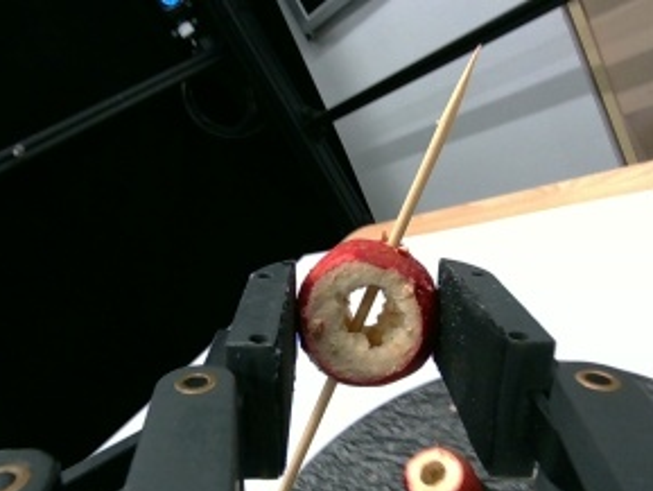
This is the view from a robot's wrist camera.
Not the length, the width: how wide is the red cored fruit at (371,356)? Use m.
Roughly 0.025m.
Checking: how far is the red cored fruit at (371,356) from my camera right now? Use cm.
Somewhere near 8.8cm.
